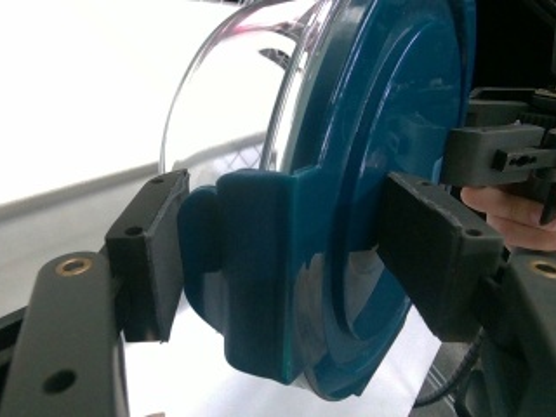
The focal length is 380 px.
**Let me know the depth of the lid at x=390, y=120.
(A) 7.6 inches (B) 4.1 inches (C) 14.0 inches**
(B) 4.1 inches

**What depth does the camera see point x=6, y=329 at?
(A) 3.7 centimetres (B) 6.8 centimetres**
(B) 6.8 centimetres

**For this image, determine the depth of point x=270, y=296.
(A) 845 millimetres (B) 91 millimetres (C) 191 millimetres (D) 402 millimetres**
(B) 91 millimetres

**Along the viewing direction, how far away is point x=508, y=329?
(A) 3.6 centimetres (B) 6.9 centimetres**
(B) 6.9 centimetres

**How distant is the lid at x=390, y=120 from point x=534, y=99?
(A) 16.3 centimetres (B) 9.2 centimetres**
(A) 16.3 centimetres

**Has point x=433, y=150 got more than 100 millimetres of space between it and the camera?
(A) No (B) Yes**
(B) Yes

